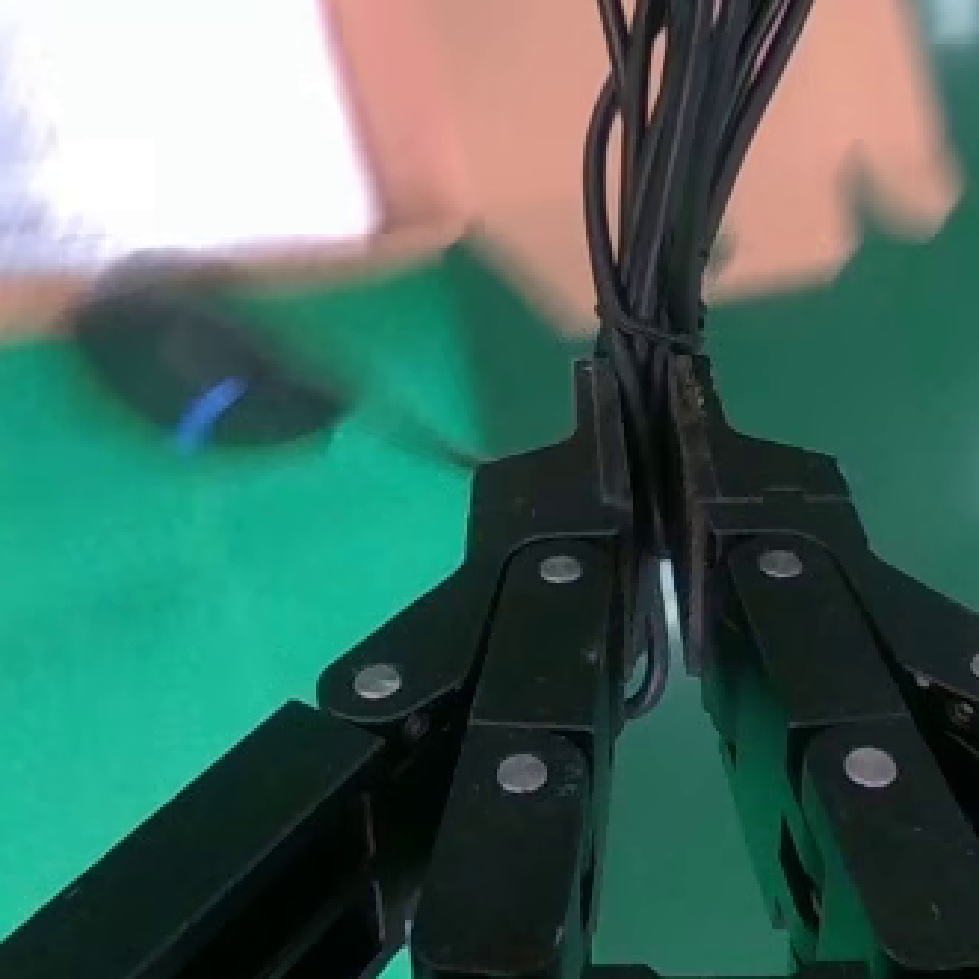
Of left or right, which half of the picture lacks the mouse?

right

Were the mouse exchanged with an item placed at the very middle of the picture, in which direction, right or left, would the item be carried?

left

